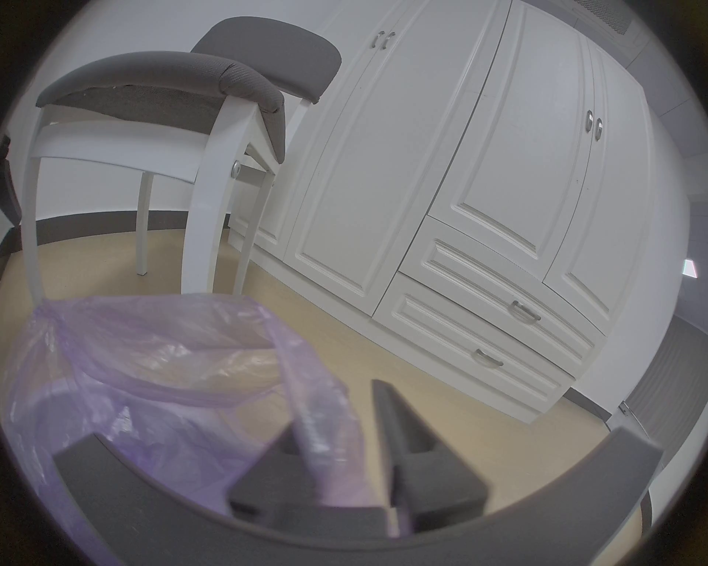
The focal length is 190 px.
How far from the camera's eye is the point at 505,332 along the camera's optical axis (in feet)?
1.55

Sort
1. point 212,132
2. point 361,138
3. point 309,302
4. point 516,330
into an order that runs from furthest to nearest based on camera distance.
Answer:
point 309,302
point 361,138
point 516,330
point 212,132

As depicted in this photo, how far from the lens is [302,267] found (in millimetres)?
690

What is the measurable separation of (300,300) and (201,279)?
0.57 meters

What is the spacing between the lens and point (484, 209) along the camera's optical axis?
0.44 meters

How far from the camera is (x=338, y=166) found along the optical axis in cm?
56.4

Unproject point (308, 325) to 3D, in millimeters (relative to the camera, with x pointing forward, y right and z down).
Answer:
(591, -146, 133)

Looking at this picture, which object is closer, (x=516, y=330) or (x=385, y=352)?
(x=516, y=330)

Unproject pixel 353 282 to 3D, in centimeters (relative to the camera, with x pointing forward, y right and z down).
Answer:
(62.9, -0.2, -0.5)

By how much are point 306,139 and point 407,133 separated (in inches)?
14.12

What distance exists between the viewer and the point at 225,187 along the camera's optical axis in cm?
11.6

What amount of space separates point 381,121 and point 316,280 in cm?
57.7

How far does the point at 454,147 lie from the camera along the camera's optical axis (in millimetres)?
432

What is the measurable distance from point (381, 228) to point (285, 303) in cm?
40.5

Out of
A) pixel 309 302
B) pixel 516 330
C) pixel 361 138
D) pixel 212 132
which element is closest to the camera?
pixel 212 132

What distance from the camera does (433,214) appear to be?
495 millimetres

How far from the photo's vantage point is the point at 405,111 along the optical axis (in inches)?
17.73

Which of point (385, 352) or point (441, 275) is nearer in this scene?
point (441, 275)

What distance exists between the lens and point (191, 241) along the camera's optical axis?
4.84 inches

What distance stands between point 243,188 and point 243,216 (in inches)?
5.17

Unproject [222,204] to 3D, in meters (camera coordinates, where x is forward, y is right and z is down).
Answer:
(0.123, -0.101, -0.061)

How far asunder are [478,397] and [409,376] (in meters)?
0.29

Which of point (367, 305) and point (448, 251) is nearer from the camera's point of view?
point (448, 251)
